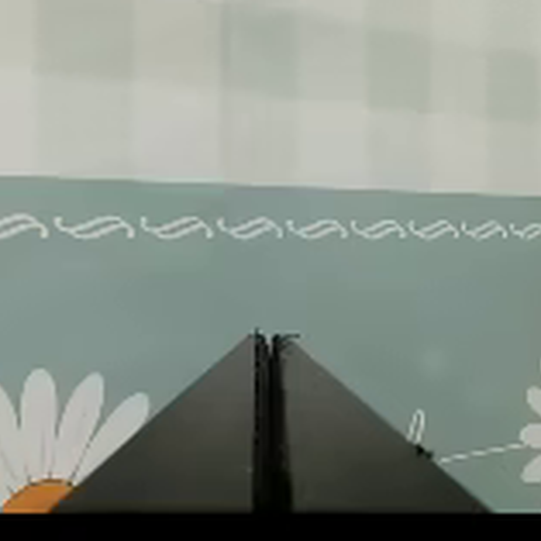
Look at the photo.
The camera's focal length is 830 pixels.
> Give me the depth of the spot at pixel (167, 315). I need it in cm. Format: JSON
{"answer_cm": 32.7}
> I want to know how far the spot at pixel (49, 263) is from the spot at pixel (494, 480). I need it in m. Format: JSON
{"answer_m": 0.249}
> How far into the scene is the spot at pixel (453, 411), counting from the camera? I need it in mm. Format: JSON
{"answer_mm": 403}
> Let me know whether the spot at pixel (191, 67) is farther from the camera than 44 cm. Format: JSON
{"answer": false}
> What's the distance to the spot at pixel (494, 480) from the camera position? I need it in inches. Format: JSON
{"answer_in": 16.4}
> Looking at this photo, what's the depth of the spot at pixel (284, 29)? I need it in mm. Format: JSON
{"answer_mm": 350}
